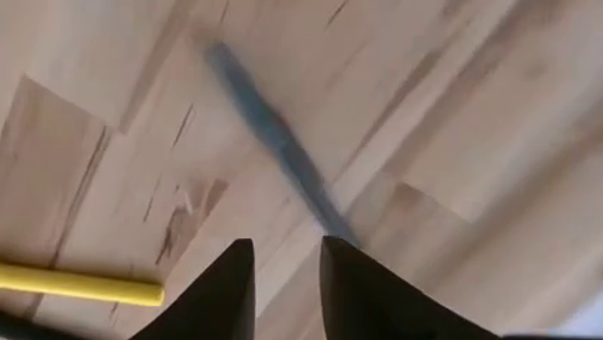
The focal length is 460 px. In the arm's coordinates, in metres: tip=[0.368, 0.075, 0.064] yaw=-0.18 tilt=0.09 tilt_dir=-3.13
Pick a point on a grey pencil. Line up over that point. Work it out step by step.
Grey pencil: at (279, 153)
Going straight down, the gripper lands at: (285, 159)
Error right in the picture ~ -0.002 m
Error up in the picture ~ 0.003 m
Picture right, in the arm's axes = (cos(yaw), sin(yaw)) = (cos(-0.18), sin(-0.18)) = (0.984, -0.179)
Picture up, in the arm's axes = (-sin(yaw), cos(yaw)) = (0.179, 0.984)
Move = error right * picture right + error up * picture up = -0.002 * (0.984, -0.179) + 0.003 * (0.179, 0.984) = (-0.001, 0.003) m
New position = tip + move = (0.368, 0.075) + (-0.001, 0.003) = (0.367, 0.078) m
Length of the move = sqrt((-0.001)**2 + 0.003**2) = 0.003 m
Lined up before moving (within 0.02 m)? 0.003 < 0.02, so yes
